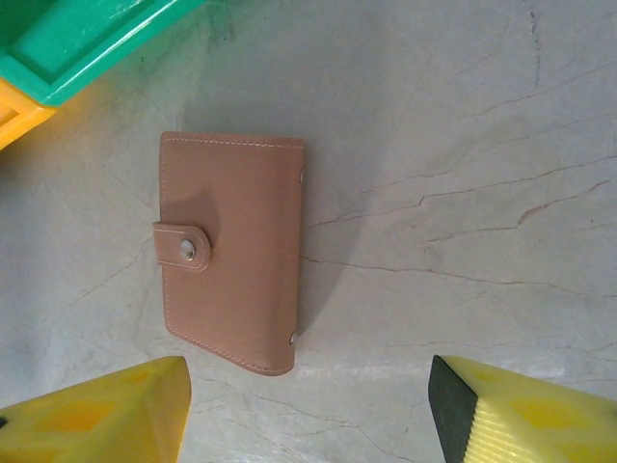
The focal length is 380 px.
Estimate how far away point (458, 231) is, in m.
0.14
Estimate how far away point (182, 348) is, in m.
0.23
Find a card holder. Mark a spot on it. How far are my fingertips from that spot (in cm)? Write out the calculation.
Where the fingertips would meet: at (310, 375), depth: about 9.3 cm
Card holder: at (231, 251), depth: about 16.6 cm
Ahead = object depth - fingertip depth = 16.6 - 9.3 = 7.3 cm
Right of the fingertips: about -3.3 cm
Down from the fingertips: about -2.7 cm
Distance = sqrt(ahead^2 + right^2 + down^2) = sqrt(7.3^2 + (-3.3)^2 + (-2.7)^2) = 8.5 cm
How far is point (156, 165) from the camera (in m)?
0.21
